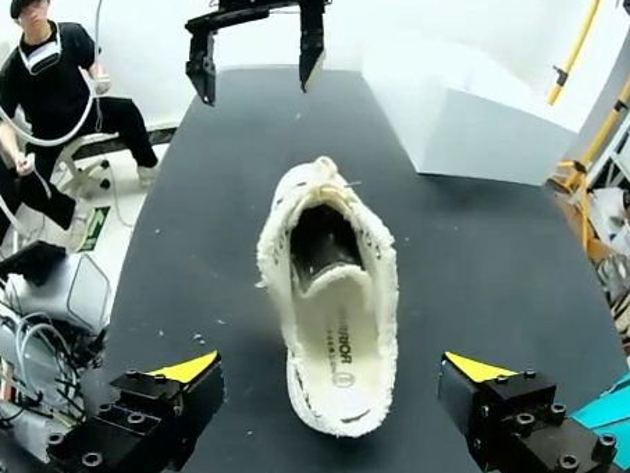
the spot at column 262, row 465 depth value ... 17 centimetres.
the spot at column 534, row 64/the spot at column 209, row 310 farther from lens ... The spot at column 534, row 64.
the spot at column 313, row 145 z-depth ... 42 centimetres.
the spot at column 544, row 324 depth ... 26 centimetres.
Euclidean distance the spot at column 209, row 310 to the spot at column 262, row 465 ... 14 centimetres.
